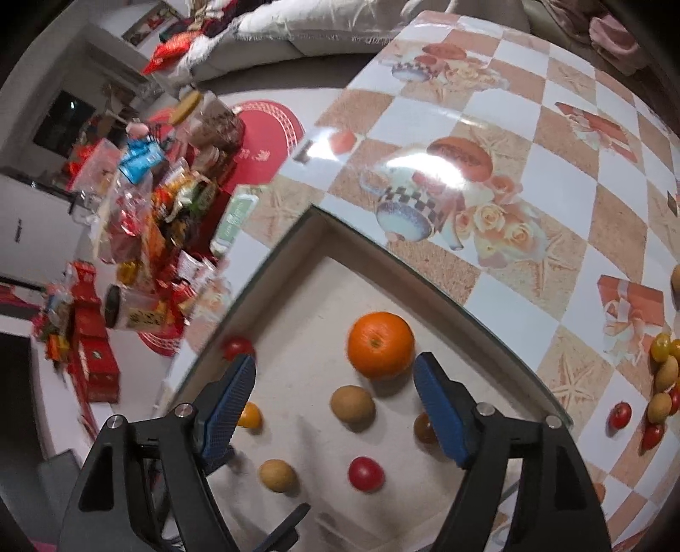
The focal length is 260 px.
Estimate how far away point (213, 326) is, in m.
0.222
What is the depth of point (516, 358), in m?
0.101
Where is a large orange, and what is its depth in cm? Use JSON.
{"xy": [381, 344], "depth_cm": 12.9}
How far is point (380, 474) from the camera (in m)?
0.128
